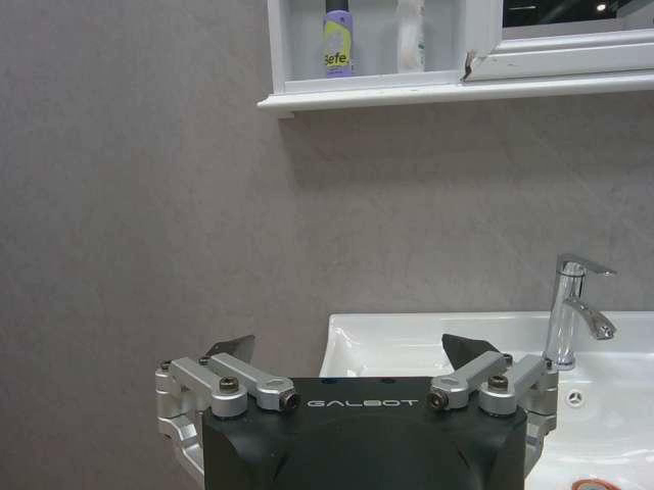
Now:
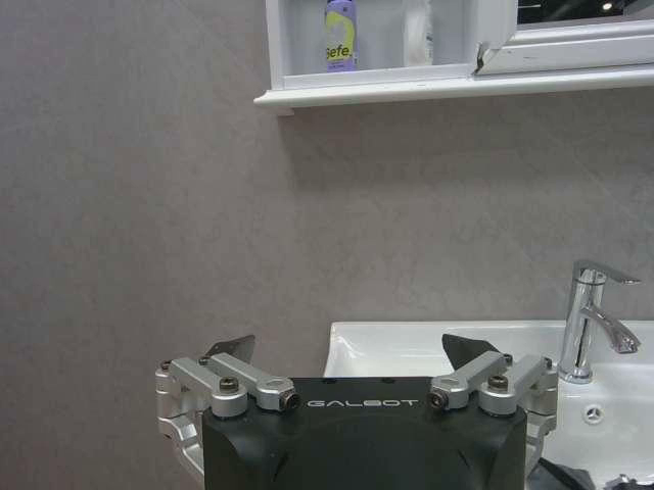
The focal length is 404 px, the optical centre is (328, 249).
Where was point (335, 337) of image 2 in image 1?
[333, 328]
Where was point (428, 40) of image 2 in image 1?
[420, 48]
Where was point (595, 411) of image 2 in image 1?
[577, 396]
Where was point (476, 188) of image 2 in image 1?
[466, 186]
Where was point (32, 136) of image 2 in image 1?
[43, 137]
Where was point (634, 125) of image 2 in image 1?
[613, 127]
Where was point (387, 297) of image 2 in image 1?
[383, 290]
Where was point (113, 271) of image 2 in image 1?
[121, 266]
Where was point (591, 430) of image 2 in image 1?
[573, 413]
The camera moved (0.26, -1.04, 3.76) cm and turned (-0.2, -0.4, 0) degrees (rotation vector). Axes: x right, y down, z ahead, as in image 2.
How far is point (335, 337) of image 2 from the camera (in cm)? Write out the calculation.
In image 1: (333, 328)
Lens distortion: small
With the camera's turn undone = (333, 328) rotated by (0.2, 0.4, 0) degrees = (336, 327)
Disparity in y = 327 − 337 = -10 px
Pixels from centre = 327 − 249 = 78 px
Depth = (focal length × move down − pixels from centre × move ahead) / disparity = (404 × (-1.04) − 78 × 3.76) / (-10) = (-420.16 − 293.28) / (-10) = -713.44 / (-10) = 71.3 cm
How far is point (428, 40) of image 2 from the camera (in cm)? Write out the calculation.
In image 1: (420, 48)
Lens distortion: small
With the camera's turn undone = (420, 48) rotated by (0.2, 0.4, 0) degrees = (423, 46)
Disparity in y = 46 − 40 = 6 px, too small to triangulate
Depth ≈ 54.1 cm
